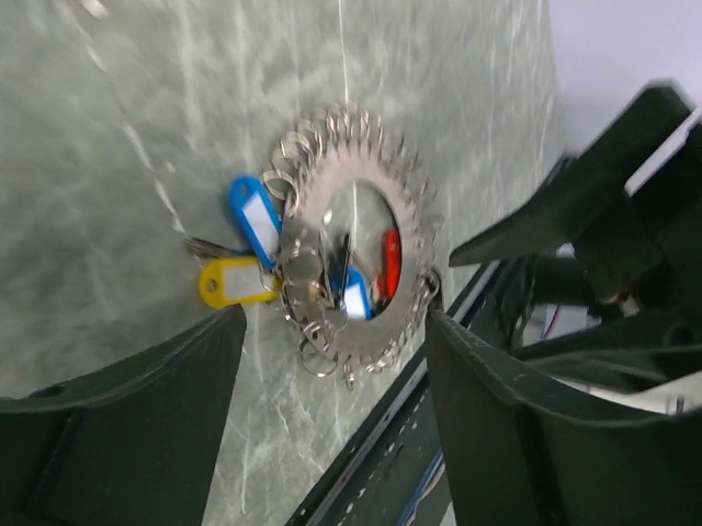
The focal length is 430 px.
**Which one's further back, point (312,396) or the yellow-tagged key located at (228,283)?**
Point (312,396)

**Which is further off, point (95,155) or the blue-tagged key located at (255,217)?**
The blue-tagged key located at (255,217)

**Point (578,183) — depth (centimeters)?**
20 cm

